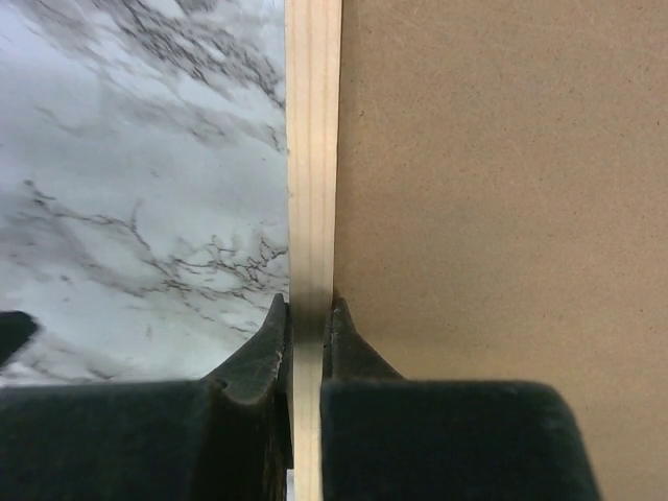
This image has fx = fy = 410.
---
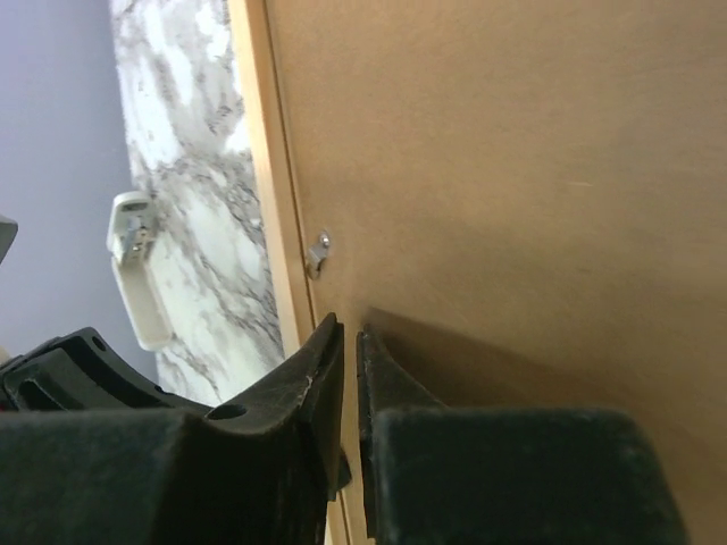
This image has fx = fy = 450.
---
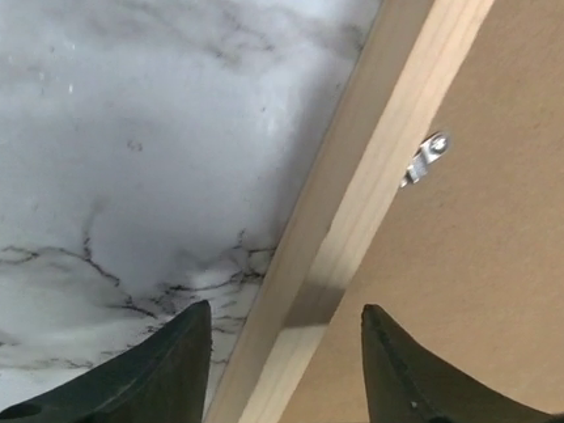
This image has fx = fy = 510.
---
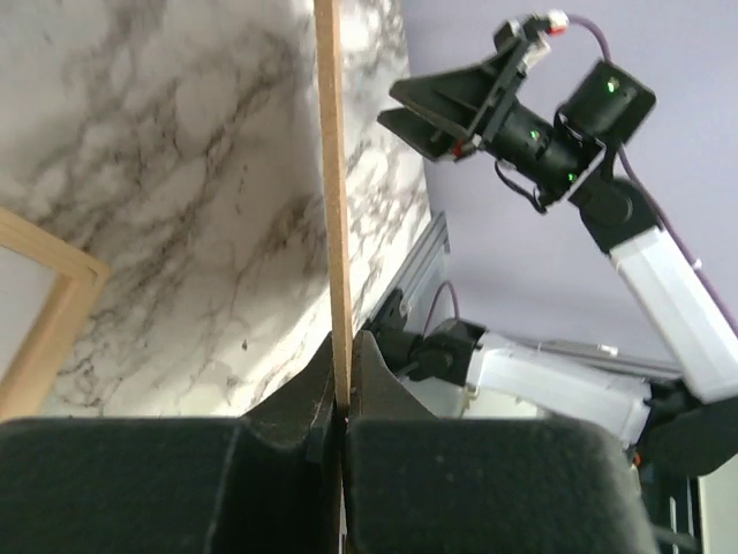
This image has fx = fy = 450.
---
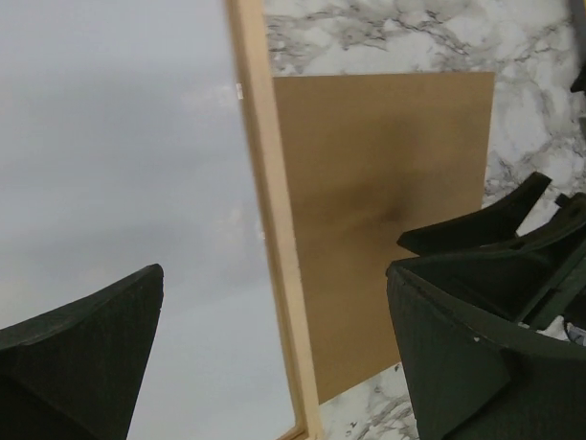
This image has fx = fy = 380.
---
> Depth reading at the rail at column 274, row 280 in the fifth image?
The rail at column 274, row 280 in the fifth image has a depth from the camera of 0.31 m.
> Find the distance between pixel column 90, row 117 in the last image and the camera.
Pixel column 90, row 117 in the last image lies at roughly 0.22 m from the camera.
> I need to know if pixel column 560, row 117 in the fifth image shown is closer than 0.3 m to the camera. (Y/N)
N
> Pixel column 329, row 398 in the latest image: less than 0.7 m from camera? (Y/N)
Y
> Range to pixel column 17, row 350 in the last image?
The z-distance from the camera to pixel column 17, row 350 in the last image is 0.07 m.
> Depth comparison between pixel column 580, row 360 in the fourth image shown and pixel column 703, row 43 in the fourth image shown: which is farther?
Of pixel column 580, row 360 in the fourth image shown and pixel column 703, row 43 in the fourth image shown, the camera is farther from pixel column 580, row 360 in the fourth image shown.
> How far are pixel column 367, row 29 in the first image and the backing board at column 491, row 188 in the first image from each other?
The backing board at column 491, row 188 in the first image lies at a distance from pixel column 367, row 29 in the first image of about 0.07 m.
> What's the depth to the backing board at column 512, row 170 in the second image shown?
The backing board at column 512, row 170 in the second image shown has a depth from the camera of 0.10 m.
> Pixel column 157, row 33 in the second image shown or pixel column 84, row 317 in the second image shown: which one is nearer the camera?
Between pixel column 157, row 33 in the second image shown and pixel column 84, row 317 in the second image shown, the one more in the foreground is pixel column 157, row 33 in the second image shown.
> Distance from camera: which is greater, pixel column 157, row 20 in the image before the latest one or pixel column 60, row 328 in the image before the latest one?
Of pixel column 157, row 20 in the image before the latest one and pixel column 60, row 328 in the image before the latest one, the camera is farther from pixel column 157, row 20 in the image before the latest one.
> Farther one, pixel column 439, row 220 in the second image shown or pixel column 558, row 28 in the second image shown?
Of pixel column 439, row 220 in the second image shown and pixel column 558, row 28 in the second image shown, the more remote from the camera is pixel column 439, row 220 in the second image shown.
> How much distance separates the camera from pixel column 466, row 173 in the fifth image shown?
The camera sees pixel column 466, row 173 in the fifth image shown at a depth of 0.41 m.
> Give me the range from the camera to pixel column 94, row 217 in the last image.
Relative to the camera, pixel column 94, row 217 in the last image sits at a depth of 0.23 m.
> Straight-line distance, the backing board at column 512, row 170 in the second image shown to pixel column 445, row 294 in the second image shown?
The backing board at column 512, row 170 in the second image shown and pixel column 445, row 294 in the second image shown are 0.04 m apart.
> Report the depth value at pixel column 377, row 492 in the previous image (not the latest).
Along the camera's viewing axis, pixel column 377, row 492 in the previous image (not the latest) is 0.03 m out.
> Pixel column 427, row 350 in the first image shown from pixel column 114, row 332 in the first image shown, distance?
distance from pixel column 427, row 350 in the first image shown to pixel column 114, row 332 in the first image shown is roughly 0.18 m
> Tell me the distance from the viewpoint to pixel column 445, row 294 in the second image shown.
The range from the camera to pixel column 445, row 294 in the second image shown is 0.12 m.
